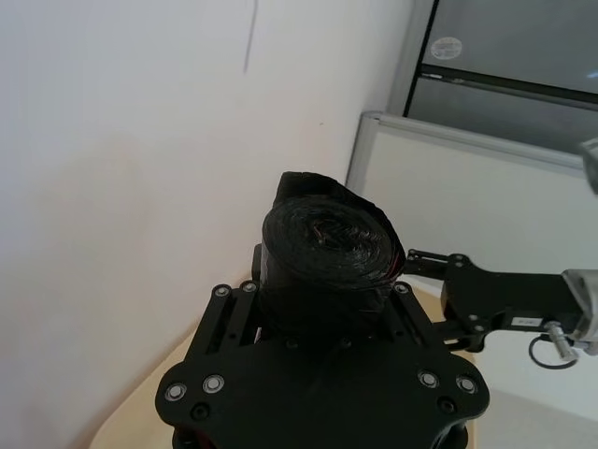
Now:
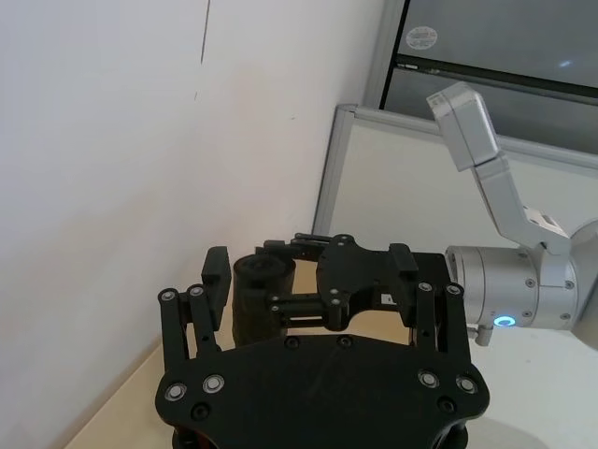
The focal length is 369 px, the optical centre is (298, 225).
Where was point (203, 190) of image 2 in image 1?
[241, 185]
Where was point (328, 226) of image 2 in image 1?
hidden
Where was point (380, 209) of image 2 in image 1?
[402, 213]
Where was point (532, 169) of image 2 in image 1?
[555, 178]
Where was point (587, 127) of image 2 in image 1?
out of view
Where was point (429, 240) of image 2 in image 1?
[449, 246]
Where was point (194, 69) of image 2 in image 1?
[243, 75]
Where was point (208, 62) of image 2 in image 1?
[254, 68]
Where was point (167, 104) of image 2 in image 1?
[219, 105]
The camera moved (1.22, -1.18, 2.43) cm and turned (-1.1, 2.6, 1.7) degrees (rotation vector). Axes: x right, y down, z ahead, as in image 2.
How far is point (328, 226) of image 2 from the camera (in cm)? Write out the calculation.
Match in image 1: hidden, so can't triangulate
Estimated depth ≈ 81.1 cm
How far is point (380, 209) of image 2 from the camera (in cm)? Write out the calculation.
Match in image 1: (402, 213)
Lens distortion: small
Without the rotation = (402, 213) rotated by (1.1, -2.6, -1.7) degrees = (384, 203)
Disparity in y = 203 - 209 = -6 px, too small to triangulate
Estimated depth ≈ 76.7 cm
